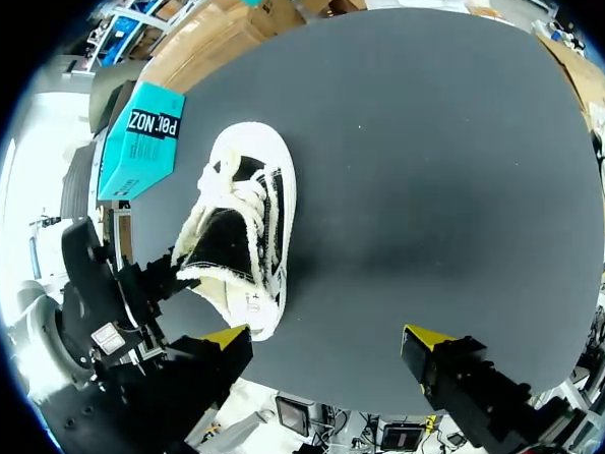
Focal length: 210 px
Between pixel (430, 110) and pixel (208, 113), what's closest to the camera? pixel (430, 110)
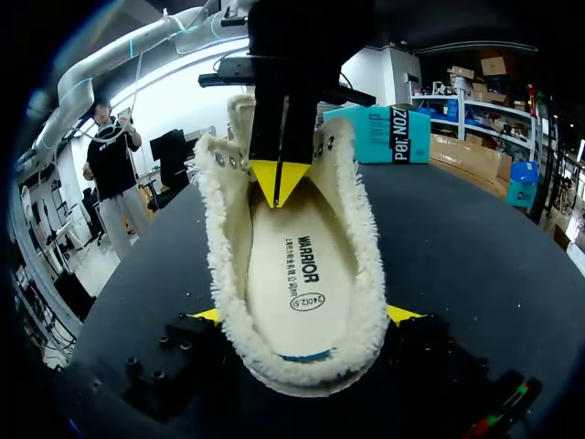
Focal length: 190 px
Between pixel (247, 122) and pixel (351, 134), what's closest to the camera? pixel (351, 134)
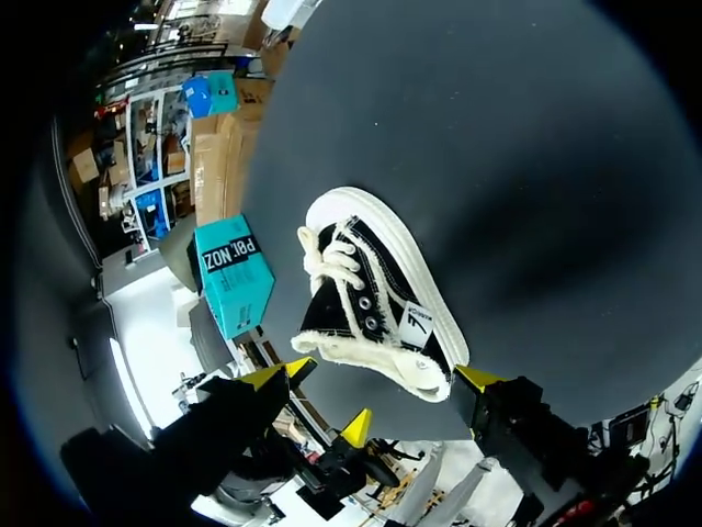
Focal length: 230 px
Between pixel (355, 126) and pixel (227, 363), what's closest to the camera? pixel (355, 126)
